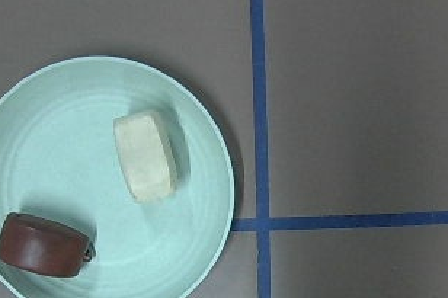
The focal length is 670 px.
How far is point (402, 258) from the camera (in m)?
0.52
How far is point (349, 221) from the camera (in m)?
0.52
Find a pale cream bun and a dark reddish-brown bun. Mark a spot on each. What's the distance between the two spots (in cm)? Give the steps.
Pale cream bun: pixel (149, 156), depth ≈ 47.2 cm
Dark reddish-brown bun: pixel (42, 244), depth ≈ 48.2 cm
Offset in the image plane ≈ 9.9 cm
Depth offset = 48.2 - 47.2 = 1.0 cm
Distance = √(offset in the image plane² + depth offset²) = √(9.9² + 1.0²) = 10.0 cm
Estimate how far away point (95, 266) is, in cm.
52.5
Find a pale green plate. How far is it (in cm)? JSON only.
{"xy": [61, 131], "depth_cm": 51.8}
